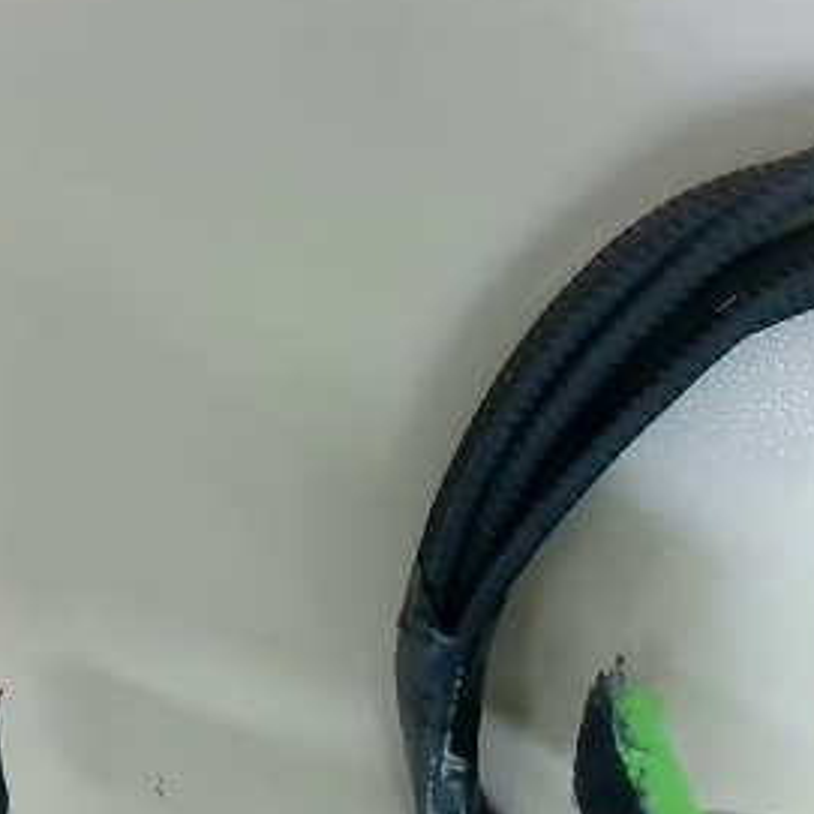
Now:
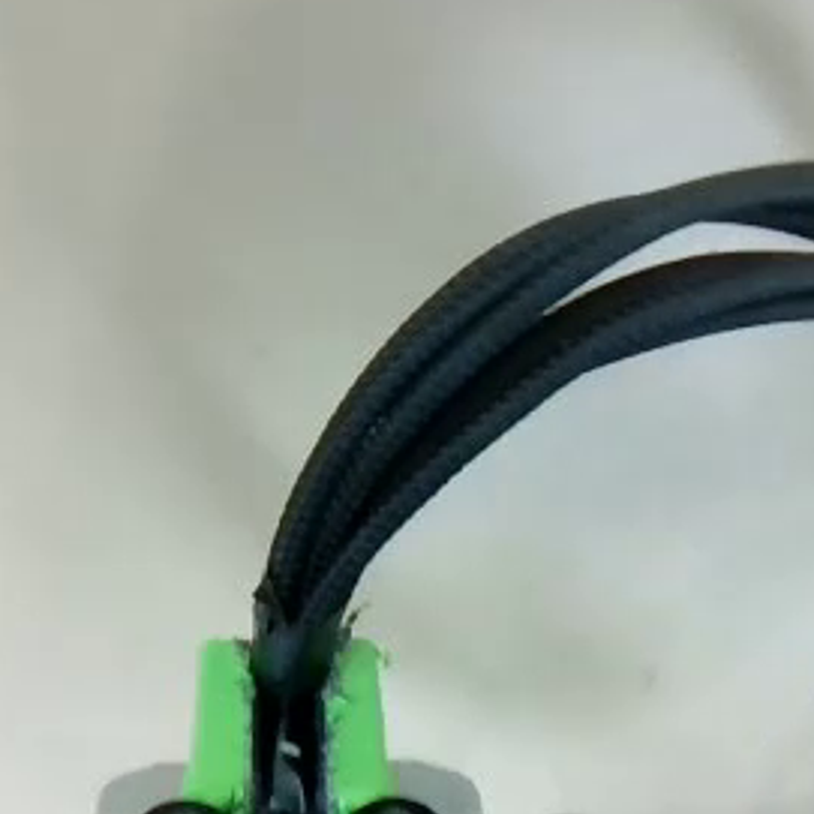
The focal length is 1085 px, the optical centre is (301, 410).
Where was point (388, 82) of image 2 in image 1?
[169, 463]
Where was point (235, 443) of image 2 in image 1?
out of view
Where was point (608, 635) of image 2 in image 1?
out of view
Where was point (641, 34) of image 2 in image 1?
[488, 264]
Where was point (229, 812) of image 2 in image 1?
on the gripper
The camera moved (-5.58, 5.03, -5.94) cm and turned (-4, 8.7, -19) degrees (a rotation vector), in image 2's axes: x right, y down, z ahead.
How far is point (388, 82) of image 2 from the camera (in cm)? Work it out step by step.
Same point in image 1: (169, 463)
Lens distortion: too large to triangulate
Estimated depth ≈ 20.1 cm
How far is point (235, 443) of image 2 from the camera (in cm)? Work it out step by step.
Same point in image 1: out of view, so can't triangulate
Estimated depth ≈ 23.6 cm
